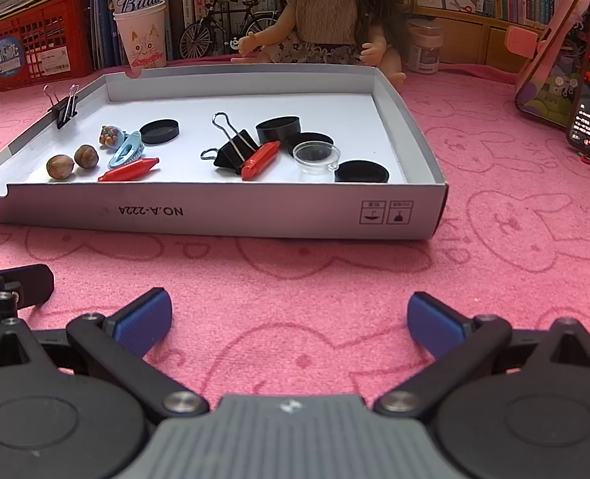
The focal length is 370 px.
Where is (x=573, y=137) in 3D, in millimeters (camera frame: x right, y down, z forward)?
(285, -96, 290)

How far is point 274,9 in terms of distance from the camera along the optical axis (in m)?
0.49

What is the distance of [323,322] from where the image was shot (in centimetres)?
16.1

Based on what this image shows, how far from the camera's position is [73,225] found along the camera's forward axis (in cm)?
19.9

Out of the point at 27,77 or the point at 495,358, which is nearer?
the point at 495,358

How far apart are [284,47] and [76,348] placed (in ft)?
1.52

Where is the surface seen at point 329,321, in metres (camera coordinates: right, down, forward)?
(0.015, 0.036, 0.162)

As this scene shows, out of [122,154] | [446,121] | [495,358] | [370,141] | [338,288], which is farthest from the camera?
[446,121]

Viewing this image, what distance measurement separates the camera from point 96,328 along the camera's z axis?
0.08 meters

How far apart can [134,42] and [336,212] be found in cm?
43.9

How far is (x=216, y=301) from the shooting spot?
168mm

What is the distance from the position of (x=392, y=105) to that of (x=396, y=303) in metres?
0.19

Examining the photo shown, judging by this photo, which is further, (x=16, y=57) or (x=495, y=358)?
(x=16, y=57)

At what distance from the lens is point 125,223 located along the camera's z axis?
0.20 metres

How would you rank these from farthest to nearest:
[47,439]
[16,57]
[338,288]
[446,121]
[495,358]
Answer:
[16,57] → [446,121] → [338,288] → [495,358] → [47,439]

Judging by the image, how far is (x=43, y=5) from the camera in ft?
1.32

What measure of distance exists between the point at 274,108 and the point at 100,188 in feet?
0.65

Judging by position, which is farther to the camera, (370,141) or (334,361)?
(370,141)

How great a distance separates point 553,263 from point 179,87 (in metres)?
0.37

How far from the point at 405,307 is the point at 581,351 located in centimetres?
10.0

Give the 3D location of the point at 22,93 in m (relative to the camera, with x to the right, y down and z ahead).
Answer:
(-0.462, -0.235, 0.467)

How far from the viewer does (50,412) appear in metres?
0.05

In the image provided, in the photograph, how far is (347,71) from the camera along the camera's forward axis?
349 mm
